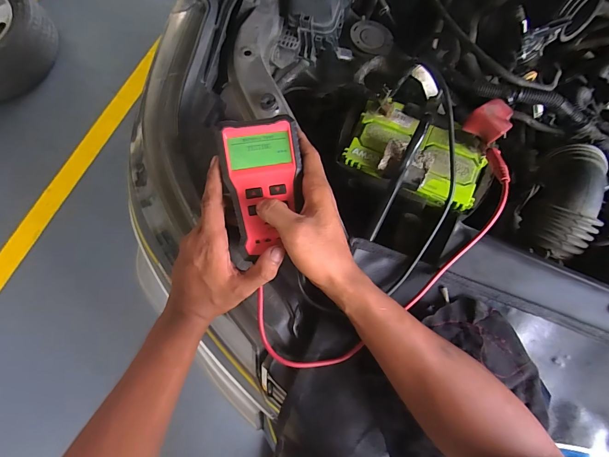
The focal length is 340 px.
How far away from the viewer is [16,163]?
1.670 metres

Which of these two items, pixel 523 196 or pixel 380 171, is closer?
pixel 380 171

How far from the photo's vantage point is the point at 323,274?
0.323 m

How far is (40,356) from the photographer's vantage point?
138.0 centimetres

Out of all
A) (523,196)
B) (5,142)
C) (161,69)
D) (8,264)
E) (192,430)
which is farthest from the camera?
(5,142)

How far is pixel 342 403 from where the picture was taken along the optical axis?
0.384 metres

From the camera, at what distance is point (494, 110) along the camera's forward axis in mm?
458

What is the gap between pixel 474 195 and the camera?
1.527ft

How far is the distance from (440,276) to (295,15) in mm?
421

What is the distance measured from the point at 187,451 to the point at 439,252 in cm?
116.1

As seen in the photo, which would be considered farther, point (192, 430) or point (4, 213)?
point (4, 213)

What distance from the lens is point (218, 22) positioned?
446 mm

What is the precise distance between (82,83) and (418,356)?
2.100 meters

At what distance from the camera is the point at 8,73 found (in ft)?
5.003

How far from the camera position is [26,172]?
1702mm

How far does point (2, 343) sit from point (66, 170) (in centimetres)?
73.6

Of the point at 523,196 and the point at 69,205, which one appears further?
the point at 69,205

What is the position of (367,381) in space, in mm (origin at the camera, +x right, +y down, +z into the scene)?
(71, 172, 378)

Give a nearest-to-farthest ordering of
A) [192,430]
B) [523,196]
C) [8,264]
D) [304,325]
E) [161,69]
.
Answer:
[304,325] < [161,69] < [523,196] < [192,430] < [8,264]

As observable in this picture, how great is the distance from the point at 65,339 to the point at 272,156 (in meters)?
1.553

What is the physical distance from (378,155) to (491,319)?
0.830 feet

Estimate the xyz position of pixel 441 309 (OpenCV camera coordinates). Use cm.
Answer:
(15.9, 9.4, 39.1)

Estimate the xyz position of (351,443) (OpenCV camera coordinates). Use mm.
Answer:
(54, 244, 382)
